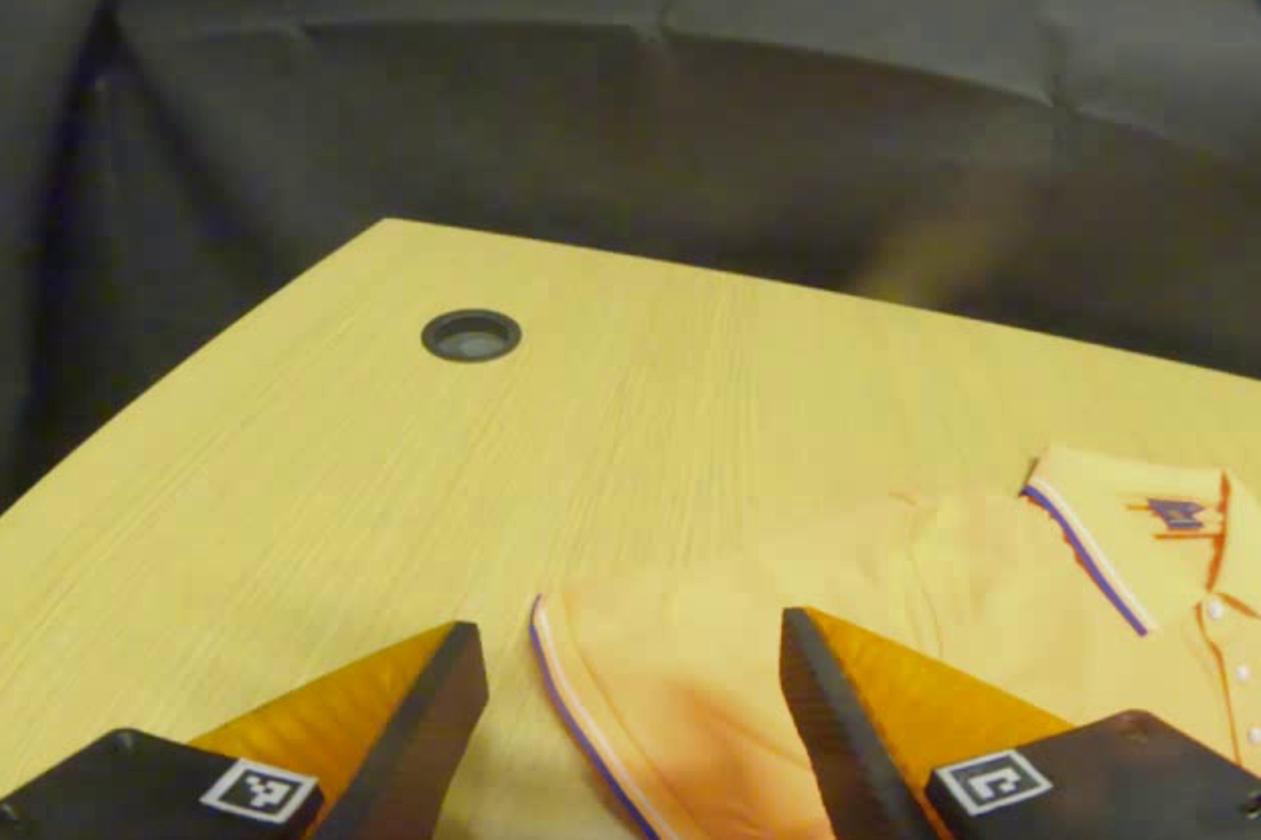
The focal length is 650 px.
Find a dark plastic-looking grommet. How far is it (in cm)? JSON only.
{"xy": [470, 332], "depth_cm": 38.4}
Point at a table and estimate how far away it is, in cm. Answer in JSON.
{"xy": [304, 502], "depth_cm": 24.3}
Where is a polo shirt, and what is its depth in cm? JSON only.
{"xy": [954, 600], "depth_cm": 22.5}
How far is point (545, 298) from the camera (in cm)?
43.1
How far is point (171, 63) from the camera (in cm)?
52.7
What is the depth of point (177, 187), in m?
0.601
